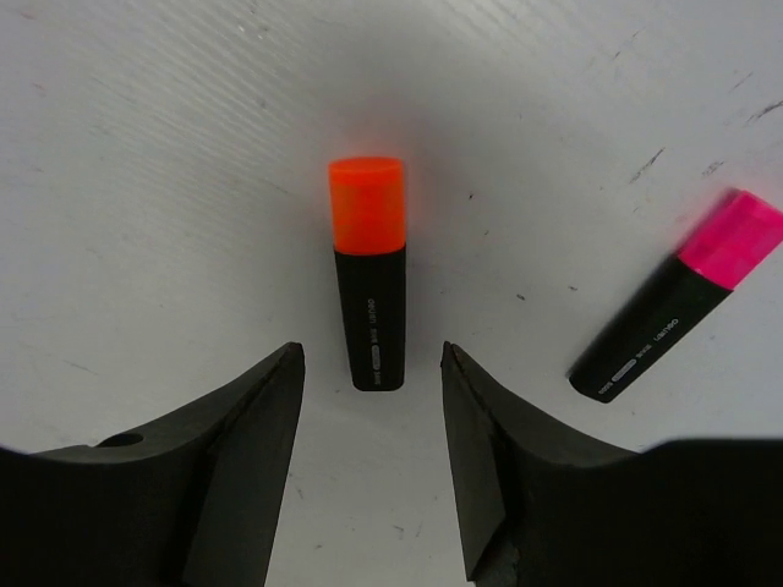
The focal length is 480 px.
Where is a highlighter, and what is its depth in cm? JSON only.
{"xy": [365, 184], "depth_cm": 16.5}
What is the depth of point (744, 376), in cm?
22.9
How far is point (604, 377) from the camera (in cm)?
21.5
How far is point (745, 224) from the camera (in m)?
0.175
